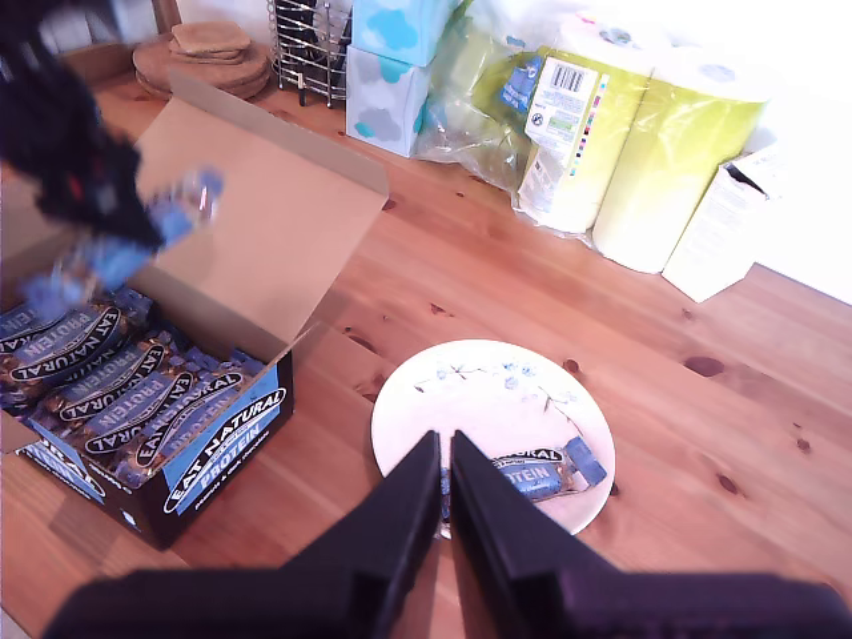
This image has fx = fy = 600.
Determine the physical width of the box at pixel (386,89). about 0.102 m
